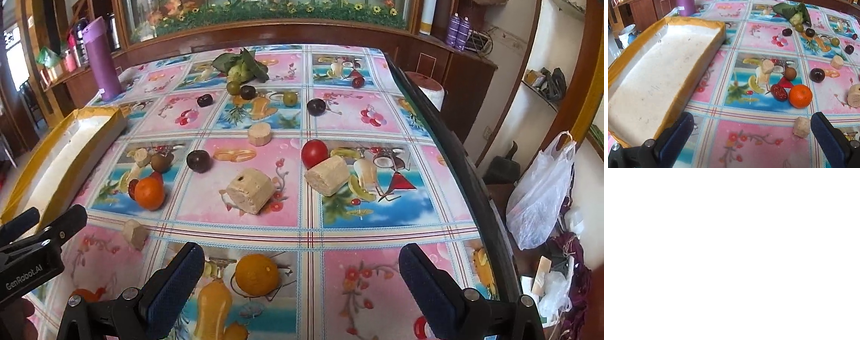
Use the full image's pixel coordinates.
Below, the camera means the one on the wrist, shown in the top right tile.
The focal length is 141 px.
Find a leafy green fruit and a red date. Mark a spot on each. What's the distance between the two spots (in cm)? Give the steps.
Leafy green fruit: at (798, 15), depth ≈ 37.9 cm
Red date: at (778, 92), depth ≈ 20.3 cm
Difference in the image plane ≈ 22.4 cm
Depth difference = 37.9 − 20.3 = 17.6 cm
Straight-line distance = √(difference in the image plane² + depth difference²) = √(22.4² + 17.6²) = 28.5 cm
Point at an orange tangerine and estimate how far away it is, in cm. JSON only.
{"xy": [800, 96], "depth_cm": 18.5}
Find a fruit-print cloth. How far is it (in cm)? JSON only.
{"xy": [758, 143], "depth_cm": 15.9}
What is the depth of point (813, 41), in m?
0.343
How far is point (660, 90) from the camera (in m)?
0.204
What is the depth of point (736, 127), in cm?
17.5
